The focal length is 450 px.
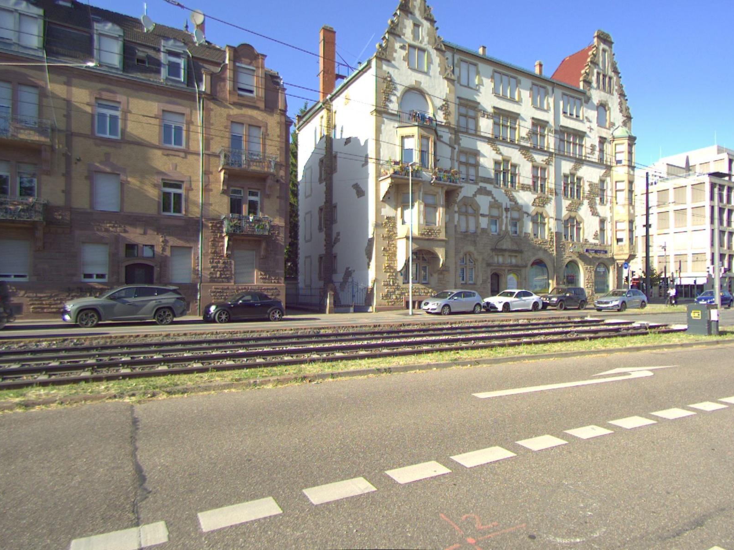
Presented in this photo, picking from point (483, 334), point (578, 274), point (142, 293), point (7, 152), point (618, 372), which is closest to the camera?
point (618, 372)

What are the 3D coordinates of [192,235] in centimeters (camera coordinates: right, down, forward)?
(-926, -202, 2441)

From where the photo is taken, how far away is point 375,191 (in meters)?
29.4

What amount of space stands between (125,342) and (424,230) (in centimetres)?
2117

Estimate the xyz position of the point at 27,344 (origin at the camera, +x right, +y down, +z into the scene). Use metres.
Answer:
(-7.94, 1.58, 10.87)

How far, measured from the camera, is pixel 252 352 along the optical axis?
10.2 meters

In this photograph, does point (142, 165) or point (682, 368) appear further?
point (142, 165)

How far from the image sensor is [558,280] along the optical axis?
33407mm

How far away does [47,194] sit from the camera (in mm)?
21385

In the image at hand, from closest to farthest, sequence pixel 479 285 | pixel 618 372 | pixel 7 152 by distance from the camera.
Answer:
pixel 618 372
pixel 7 152
pixel 479 285

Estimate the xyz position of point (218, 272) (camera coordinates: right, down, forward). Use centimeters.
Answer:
(-803, -14, 2474)

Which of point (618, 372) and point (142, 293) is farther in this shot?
point (142, 293)

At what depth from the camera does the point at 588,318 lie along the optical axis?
60.8 ft

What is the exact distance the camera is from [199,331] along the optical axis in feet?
44.2

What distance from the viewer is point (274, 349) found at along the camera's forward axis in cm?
1042

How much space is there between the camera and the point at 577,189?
131 ft

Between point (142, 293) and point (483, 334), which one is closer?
point (483, 334)

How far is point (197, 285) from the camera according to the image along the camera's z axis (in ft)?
79.6

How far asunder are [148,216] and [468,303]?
722 inches

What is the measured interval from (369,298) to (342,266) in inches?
183

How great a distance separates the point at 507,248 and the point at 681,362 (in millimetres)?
28125

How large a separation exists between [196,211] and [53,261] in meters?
6.74

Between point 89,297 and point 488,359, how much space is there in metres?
16.4
